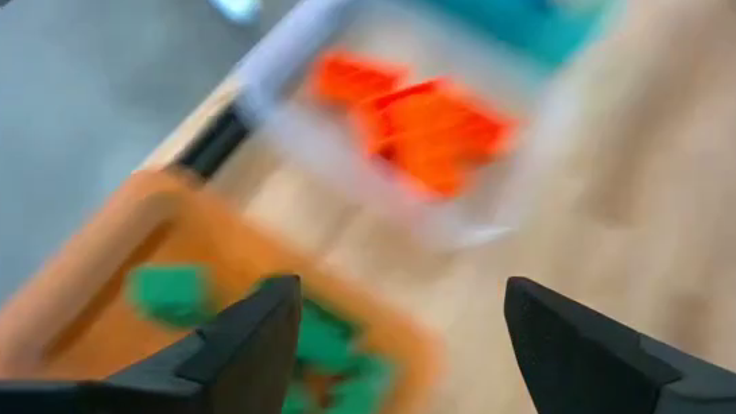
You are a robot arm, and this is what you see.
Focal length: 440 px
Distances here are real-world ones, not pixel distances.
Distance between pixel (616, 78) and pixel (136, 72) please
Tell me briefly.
About 134.7 centimeters.
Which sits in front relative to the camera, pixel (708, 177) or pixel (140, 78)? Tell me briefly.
That would be pixel (708, 177).
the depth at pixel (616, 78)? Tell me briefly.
It's 37.8 centimeters away.
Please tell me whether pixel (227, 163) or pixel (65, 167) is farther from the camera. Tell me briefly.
Pixel (65, 167) is the farther one.
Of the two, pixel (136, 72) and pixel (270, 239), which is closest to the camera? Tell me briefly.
Pixel (270, 239), by the look of it.
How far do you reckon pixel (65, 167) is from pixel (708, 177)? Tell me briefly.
Around 137.4 centimeters.
